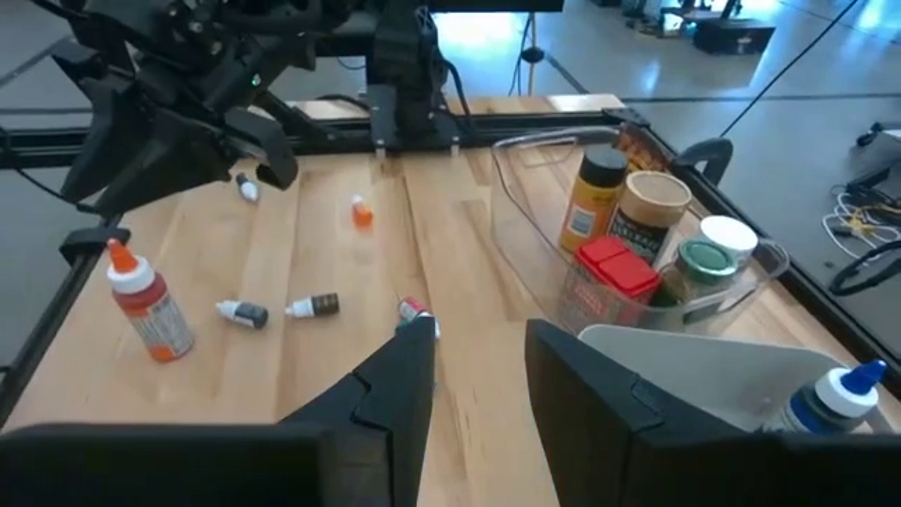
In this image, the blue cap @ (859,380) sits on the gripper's right.
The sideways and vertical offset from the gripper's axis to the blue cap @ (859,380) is 228 millimetres to the right and 104 millimetres down.
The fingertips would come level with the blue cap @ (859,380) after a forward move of 125 millimetres.
